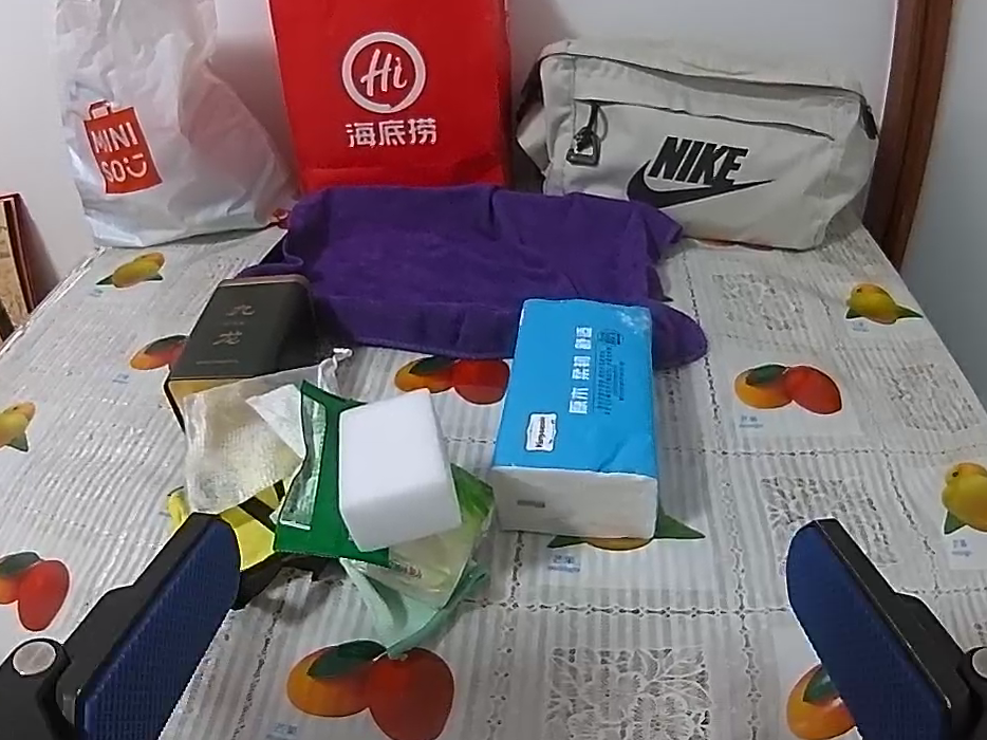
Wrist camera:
Would the claim that the white sponge block at [392, 462] is larger than the red paper bag at [392, 47] be incorrect for the real objects?
yes
Should I tell a person facing the camera to turn to their left from the white sponge block at [392, 462] to find the blue tissue pack?
yes
After swapping the blue tissue pack with the white sponge block at [392, 462], is the blue tissue pack on the left or right side of the white sponge block at [392, 462], as seen by the camera?
left
